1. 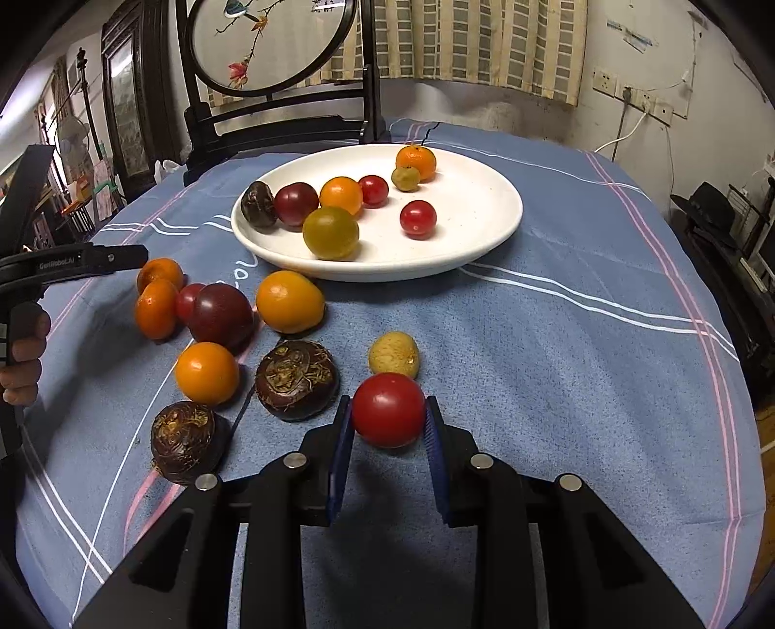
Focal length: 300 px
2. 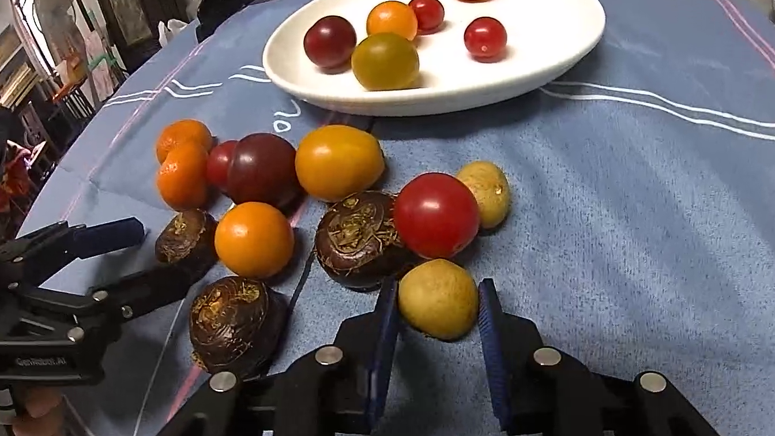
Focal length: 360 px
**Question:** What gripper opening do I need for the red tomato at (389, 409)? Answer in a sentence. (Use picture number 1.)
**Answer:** The red tomato at (389, 409) is roughly 1.1 inches across.

